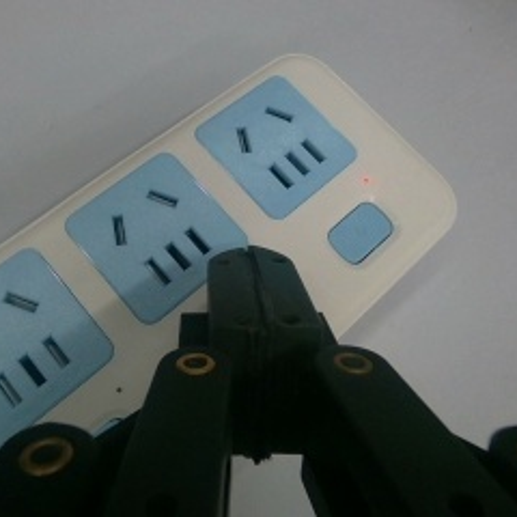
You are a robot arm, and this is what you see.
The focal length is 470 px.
**Measured side to side, is the button larger than 1 inch? Answer yes or no.**
no

**Distance of the strip at (16, 324) relative to the button at (360, 233)?**
3.4 inches

